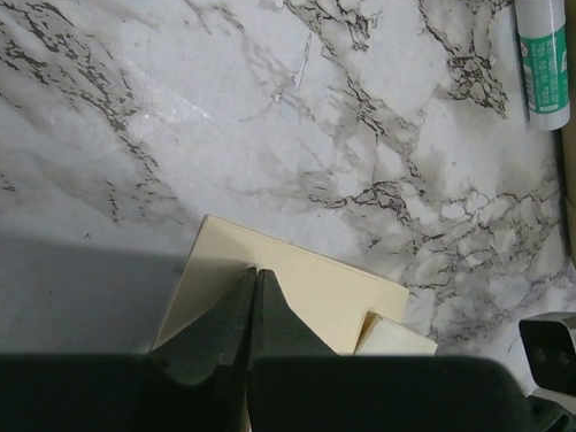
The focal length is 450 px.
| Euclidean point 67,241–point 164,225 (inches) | 1.0 |
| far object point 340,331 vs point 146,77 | point 340,331 |
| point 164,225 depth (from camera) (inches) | 5.0 |
